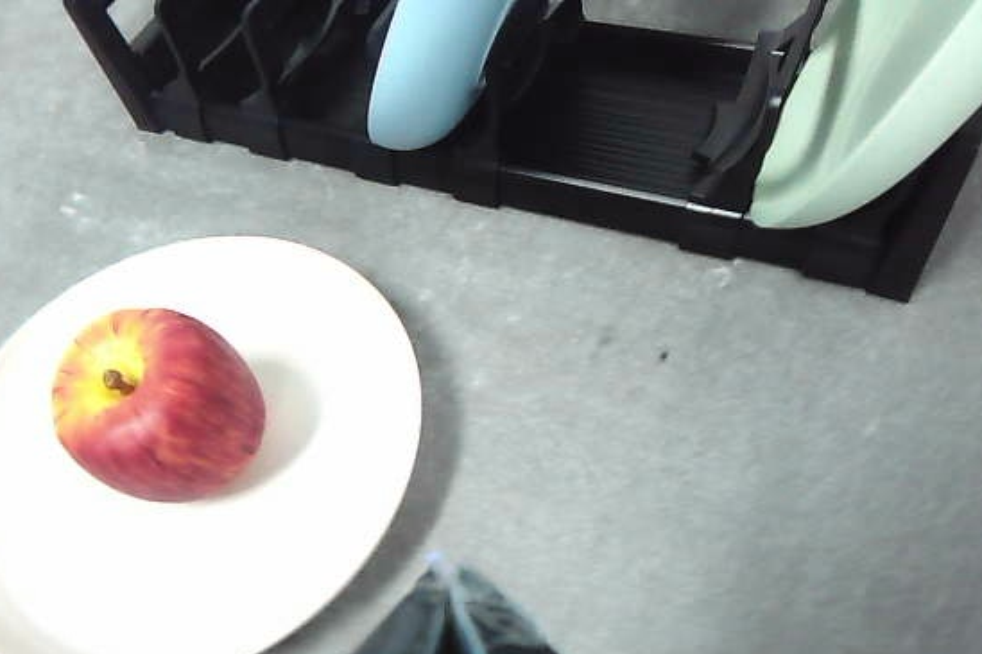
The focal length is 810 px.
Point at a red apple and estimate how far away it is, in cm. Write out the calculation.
Location: (158, 404)
Edge pixels: (61, 357), (255, 454)
Size in the image = √((255 - 61)² + (454 - 357)²) = 217 px
Actual size ≈ 7.7 cm
Depth = focal length · actual size / size in the image = 810 · 7.7 / 217 = 28.7 cm
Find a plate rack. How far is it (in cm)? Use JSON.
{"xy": [615, 146], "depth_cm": 38.6}
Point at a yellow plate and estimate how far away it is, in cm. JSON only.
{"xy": [294, 520], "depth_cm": 31.7}
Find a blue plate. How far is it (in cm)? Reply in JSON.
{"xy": [427, 74], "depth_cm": 29.0}
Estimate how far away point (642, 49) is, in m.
0.401
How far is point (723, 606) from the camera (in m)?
0.277
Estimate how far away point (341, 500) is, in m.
0.313
